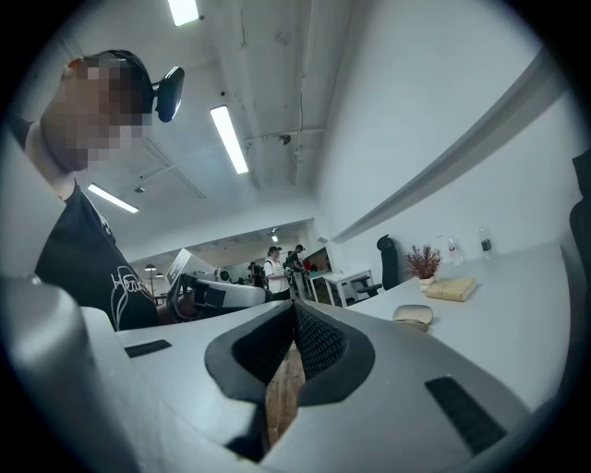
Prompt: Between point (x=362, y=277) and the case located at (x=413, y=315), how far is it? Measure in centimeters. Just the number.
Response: 158.5

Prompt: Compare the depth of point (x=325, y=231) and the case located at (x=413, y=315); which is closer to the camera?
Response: case located at (x=413, y=315)

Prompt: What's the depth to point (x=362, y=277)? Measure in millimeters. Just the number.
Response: 1861

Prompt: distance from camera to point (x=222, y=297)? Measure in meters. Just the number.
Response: 0.145

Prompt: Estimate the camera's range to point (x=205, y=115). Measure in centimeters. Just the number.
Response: 147.7

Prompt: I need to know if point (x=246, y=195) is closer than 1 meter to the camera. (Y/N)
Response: N

